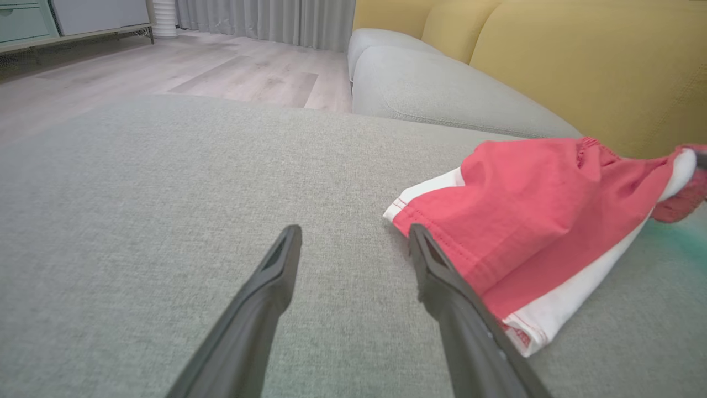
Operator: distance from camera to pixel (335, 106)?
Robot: Pixel (335, 106) sits about 1.600 metres away.
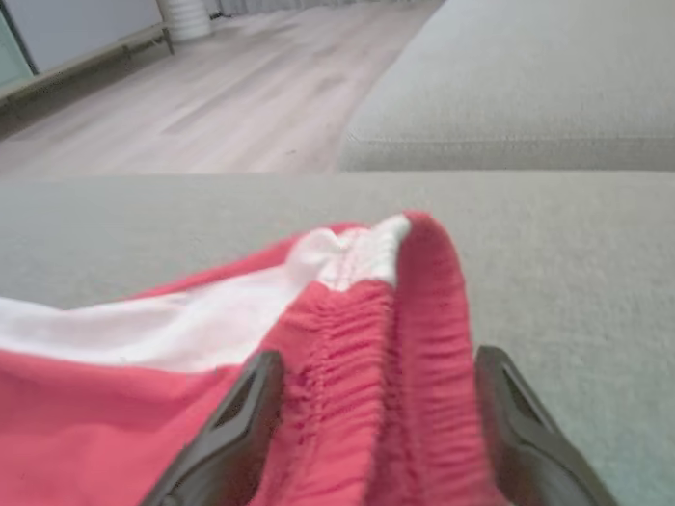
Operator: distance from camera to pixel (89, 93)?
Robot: Pixel (89, 93) sits about 2.429 metres away.
